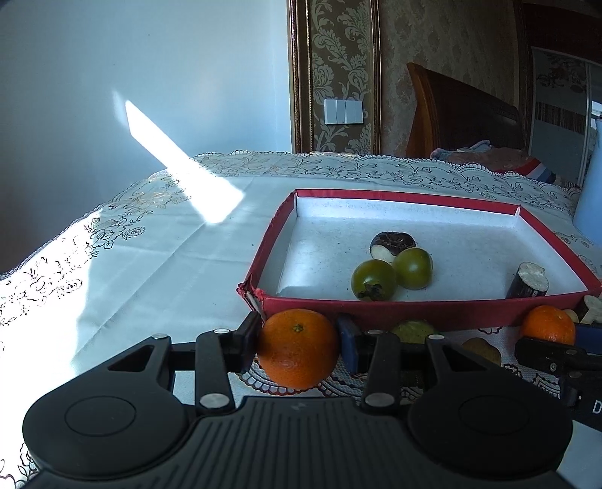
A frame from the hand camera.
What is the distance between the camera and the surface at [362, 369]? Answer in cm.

10.1 centimeters

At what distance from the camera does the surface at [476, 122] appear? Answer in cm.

128.8 centimeters

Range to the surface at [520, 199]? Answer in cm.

41.8 centimeters

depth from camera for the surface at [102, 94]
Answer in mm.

564 millimeters

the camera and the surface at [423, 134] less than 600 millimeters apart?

No

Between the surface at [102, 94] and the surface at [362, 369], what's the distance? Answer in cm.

88.6 centimeters

